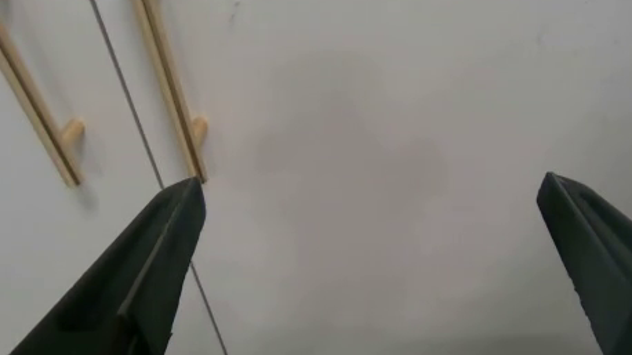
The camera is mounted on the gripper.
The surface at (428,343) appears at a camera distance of 431mm.
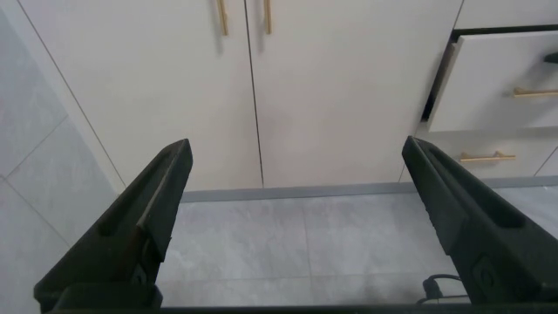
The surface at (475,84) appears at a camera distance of 668mm.
